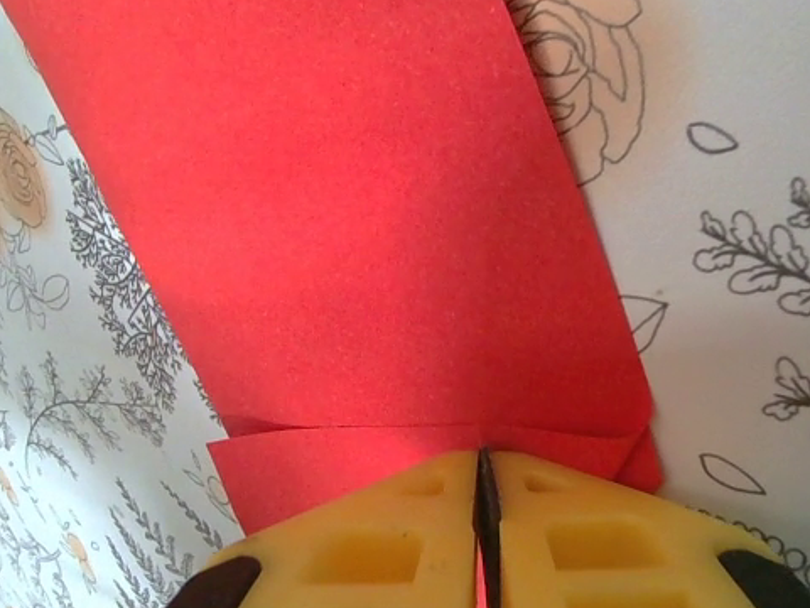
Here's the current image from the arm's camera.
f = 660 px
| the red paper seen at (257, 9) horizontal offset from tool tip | left 3.2 cm |
